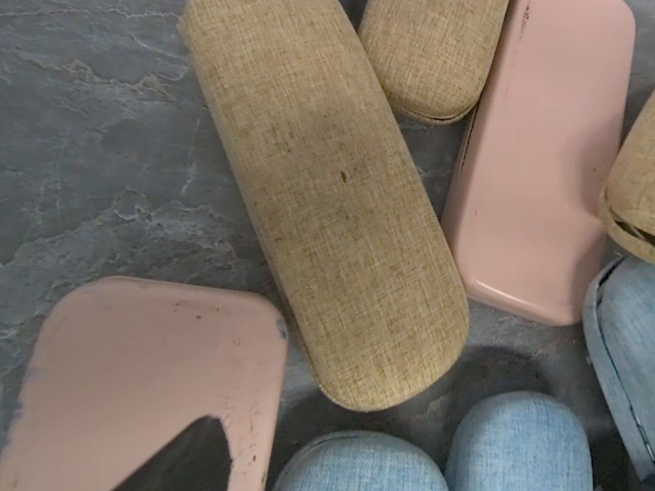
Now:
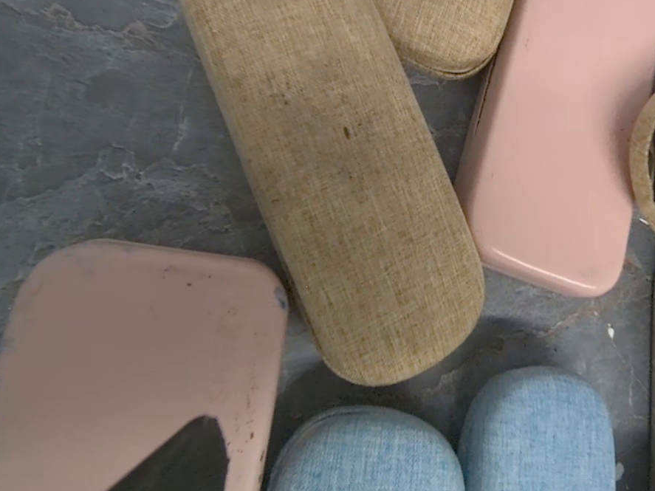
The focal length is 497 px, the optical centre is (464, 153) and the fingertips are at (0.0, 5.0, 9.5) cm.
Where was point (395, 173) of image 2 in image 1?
[387, 212]
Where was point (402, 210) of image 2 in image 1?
[394, 247]
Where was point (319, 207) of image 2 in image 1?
[318, 245]
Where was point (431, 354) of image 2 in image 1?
[420, 380]
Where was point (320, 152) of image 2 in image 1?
[320, 194]
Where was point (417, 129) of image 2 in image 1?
[407, 172]
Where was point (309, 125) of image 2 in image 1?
[310, 170]
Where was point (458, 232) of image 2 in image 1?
[445, 266]
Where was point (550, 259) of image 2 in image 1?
[530, 290]
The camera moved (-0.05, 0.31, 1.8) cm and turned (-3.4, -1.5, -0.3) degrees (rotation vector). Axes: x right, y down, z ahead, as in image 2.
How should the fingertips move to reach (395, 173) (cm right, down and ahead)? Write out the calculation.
Match in image 1: (387, 212)
Lens distortion: small
With the camera's turn undone = (387, 212) rotated by (3.4, 1.5, 0.3) degrees = (400, 182)
Disparity in y = 182 - 173 = 9 px, too small to triangulate
Depth by eye ≈ 16.1 cm
Right of the camera = (x - centre x) · depth / focal length = (395 - 464) · 16.1 / 497 = -2.2 cm
Down from the camera = (y - centre y) · depth / focal length = (173 - 153) · 16.1 / 497 = 0.6 cm
Offset = (right, down, depth) - fingertips = (-2.2, 0.6, 16.1) - (0.0, 5.0, 9.5) = (-2.2, -4.4, 6.6) cm
Between the fingers? no
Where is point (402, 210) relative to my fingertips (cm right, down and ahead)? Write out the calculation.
Match in image 1: (394, 247)
Lens distortion: small
With the camera's turn undone = (394, 247) rotated by (3.4, 1.5, 0.3) degrees = (407, 216)
Disparity in y = 216 - 210 = 6 px, too small to triangulate
Depth by eye ≈ 16.0 cm
Right of the camera = (x - centre x) · depth / focal length = (402 - 464) · 16.0 / 497 = -2.0 cm
Down from the camera = (y - centre y) · depth / focal length = (210 - 153) · 16.0 / 497 = 1.8 cm
Offset = (right, down, depth) - fingertips = (-2.0, 1.8, 16.0) - (0.0, 5.0, 9.5) = (-2.0, -3.2, 6.5) cm
Between the fingers? no
